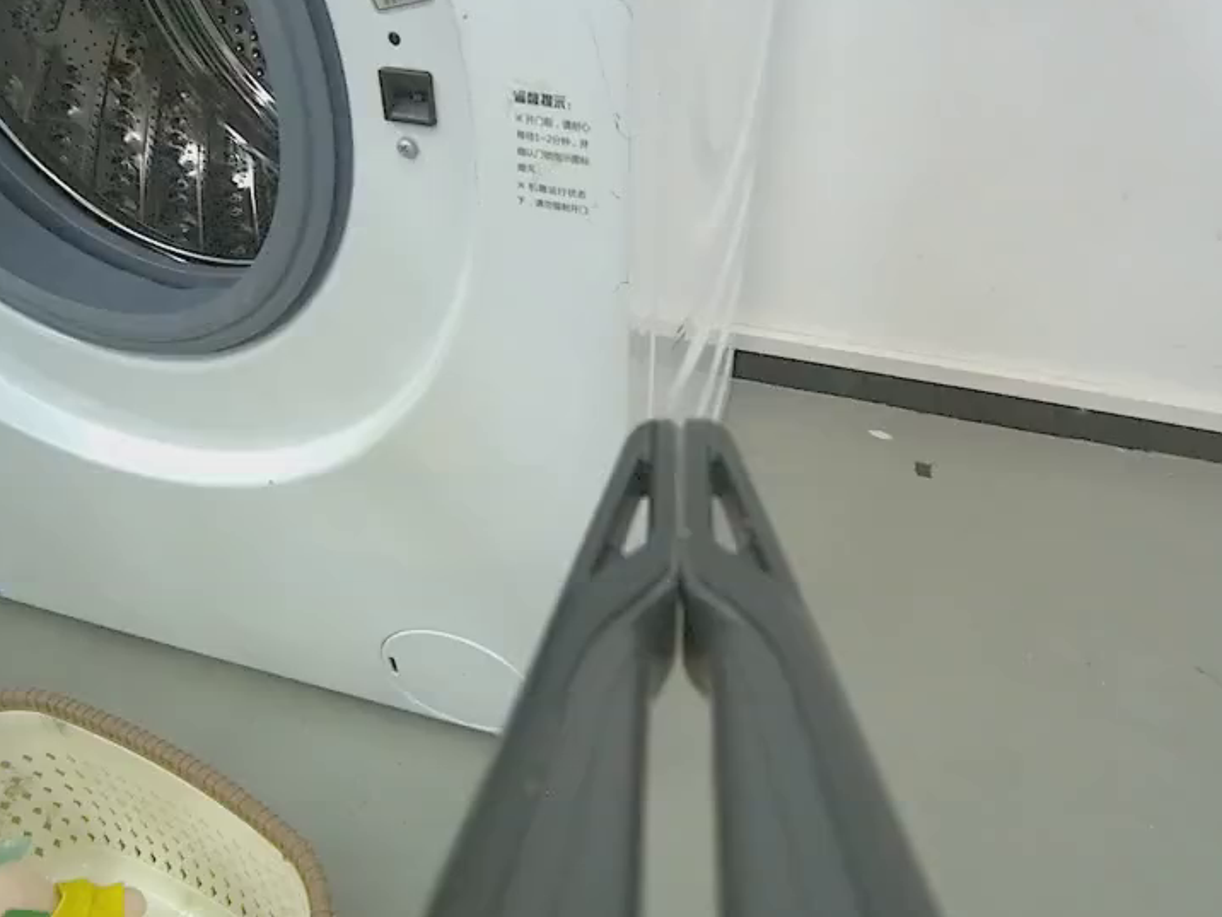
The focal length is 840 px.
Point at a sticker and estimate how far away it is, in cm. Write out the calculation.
Pixel: (557, 188)
Edges: (548, 87), (556, 212)
Span in the image = sqrt((556 - 548)^2 + (212 - 87)^2) = 125 px
Real span: about 4.7 cm
Distance from the camera = focal length * real span / span in the image = 840 * 4.7 / 125 = 31.6 cm
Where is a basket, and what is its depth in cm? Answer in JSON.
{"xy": [19, 765], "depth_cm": 50.2}
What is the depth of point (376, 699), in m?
0.619
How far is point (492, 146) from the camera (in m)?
0.325
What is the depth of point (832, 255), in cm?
87.0
